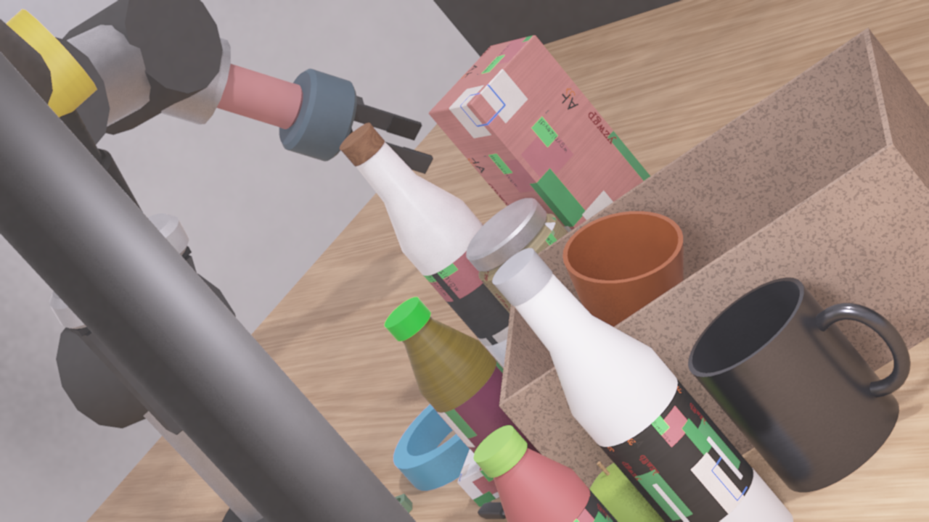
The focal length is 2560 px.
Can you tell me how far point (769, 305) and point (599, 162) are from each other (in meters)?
0.357

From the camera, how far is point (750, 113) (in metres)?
1.738

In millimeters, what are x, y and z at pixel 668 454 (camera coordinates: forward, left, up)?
(1471, -117, -112)

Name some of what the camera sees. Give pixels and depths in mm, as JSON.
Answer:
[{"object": "plug", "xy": [492, 510], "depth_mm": 1803}, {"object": "bottle", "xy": [637, 407], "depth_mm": 1461}]

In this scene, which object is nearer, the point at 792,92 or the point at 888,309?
the point at 888,309

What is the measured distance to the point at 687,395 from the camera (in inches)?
58.51

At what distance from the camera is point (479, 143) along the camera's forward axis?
1.880 metres

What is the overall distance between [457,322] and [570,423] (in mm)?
558

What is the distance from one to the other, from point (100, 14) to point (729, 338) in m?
0.796

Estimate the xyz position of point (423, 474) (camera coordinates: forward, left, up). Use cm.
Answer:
(192.0, 3.1, -16.0)

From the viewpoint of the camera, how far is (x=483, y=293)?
6.348 feet

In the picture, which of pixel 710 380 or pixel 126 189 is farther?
pixel 126 189

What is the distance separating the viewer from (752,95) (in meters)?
2.129

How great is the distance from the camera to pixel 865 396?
1514 millimetres

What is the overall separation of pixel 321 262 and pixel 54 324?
156.3 centimetres

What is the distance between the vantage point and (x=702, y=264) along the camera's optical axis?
1789mm

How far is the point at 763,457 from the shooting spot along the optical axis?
1542mm

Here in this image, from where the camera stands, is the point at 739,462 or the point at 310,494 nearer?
the point at 310,494
